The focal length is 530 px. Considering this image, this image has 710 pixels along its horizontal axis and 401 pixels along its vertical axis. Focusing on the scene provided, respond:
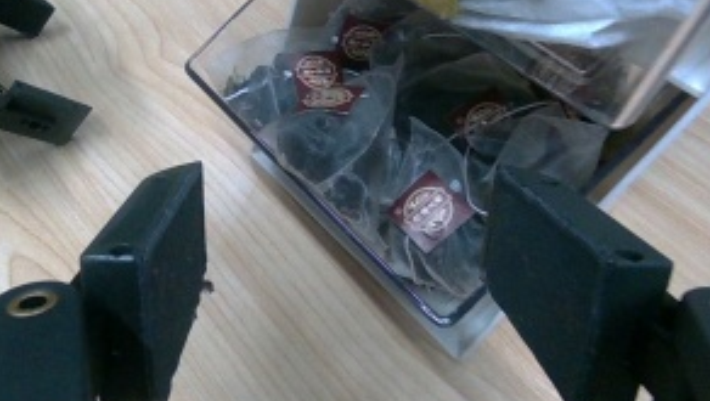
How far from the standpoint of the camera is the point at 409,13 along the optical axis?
0.640 ft

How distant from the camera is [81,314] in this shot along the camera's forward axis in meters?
0.062

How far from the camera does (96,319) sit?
0.067 m

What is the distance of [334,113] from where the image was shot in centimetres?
17.5

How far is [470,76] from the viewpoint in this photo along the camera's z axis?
0.588 ft

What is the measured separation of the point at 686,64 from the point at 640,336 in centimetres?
8.7

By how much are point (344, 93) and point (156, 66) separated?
0.535 feet

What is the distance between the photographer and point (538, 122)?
0.157 m

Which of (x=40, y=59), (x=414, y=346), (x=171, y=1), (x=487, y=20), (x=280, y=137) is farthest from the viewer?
(x=171, y=1)

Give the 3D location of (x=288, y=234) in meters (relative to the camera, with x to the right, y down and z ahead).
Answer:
(-0.031, 0.015, 0.241)

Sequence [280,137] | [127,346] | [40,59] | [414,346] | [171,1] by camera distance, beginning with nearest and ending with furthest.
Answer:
[127,346]
[280,137]
[414,346]
[40,59]
[171,1]

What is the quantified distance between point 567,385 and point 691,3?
0.217ft

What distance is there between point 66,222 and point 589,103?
0.694 feet

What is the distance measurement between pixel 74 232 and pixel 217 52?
0.108 meters

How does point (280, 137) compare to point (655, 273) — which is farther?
point (280, 137)

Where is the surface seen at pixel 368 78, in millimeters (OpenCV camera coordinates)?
(4, -42, 181)

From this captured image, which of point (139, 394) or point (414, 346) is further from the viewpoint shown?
point (414, 346)

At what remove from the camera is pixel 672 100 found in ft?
0.471

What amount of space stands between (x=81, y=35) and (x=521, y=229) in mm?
301

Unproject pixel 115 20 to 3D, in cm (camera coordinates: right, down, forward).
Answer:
(-15.0, -11.3, 31.2)

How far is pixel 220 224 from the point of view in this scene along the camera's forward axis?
23.8 centimetres

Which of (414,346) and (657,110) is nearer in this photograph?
(657,110)

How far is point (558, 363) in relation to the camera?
86mm
